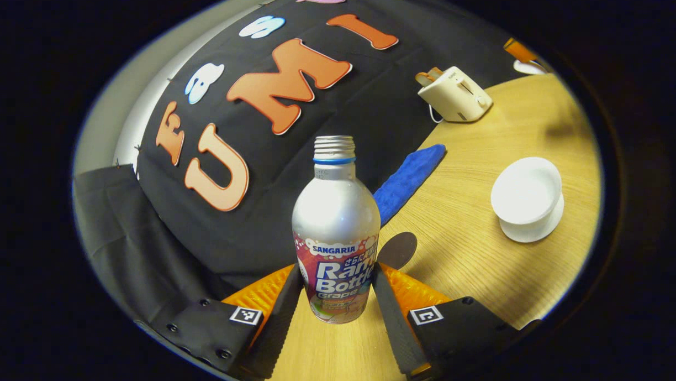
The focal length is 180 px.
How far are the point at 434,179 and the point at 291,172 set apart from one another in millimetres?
368

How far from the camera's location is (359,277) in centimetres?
10.5

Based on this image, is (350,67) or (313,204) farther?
(350,67)

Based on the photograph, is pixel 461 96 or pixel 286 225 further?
pixel 286 225

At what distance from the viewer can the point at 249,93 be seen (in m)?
0.42

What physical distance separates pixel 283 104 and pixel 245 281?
70.7cm

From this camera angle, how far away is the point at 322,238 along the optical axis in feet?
0.30

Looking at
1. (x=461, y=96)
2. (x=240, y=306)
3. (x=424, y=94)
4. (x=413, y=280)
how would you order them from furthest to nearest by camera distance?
1. (x=424, y=94)
2. (x=461, y=96)
3. (x=413, y=280)
4. (x=240, y=306)

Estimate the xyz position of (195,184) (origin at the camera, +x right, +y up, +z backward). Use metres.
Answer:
(-0.510, 0.029, -0.485)

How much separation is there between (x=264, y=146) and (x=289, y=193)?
0.17m

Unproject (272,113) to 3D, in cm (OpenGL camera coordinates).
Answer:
(-18.6, 25.0, -43.6)

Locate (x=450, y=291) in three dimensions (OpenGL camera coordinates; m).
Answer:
(0.115, -0.114, -0.122)

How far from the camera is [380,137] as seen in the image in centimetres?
47.7

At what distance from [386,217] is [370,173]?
19.2 centimetres

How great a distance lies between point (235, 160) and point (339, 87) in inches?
15.54

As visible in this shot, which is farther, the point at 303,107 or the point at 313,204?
the point at 303,107

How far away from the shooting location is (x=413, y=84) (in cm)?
43.4

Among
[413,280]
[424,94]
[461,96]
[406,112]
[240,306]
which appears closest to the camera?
[240,306]

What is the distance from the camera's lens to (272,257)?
530mm

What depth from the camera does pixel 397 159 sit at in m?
0.50

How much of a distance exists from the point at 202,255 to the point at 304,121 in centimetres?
67.8

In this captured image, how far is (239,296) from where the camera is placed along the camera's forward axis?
0.248 feet

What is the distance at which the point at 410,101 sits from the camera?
0.45 m
